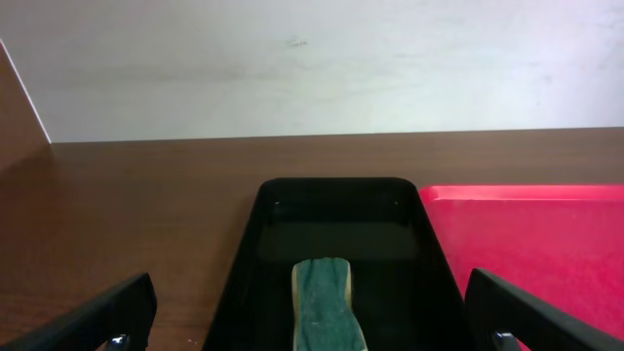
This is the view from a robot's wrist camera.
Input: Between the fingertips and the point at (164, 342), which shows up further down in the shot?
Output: The point at (164, 342) is further down in the shot.
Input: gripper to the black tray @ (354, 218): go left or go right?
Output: Right.
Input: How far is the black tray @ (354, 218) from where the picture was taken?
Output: It's 38.8 cm away.
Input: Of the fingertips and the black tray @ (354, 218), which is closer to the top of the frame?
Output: The black tray @ (354, 218) is nearer the top of the frame than the fingertips.
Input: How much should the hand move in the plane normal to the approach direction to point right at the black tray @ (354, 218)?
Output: The gripper should go 5.0 cm to the right and 14.5 cm down.
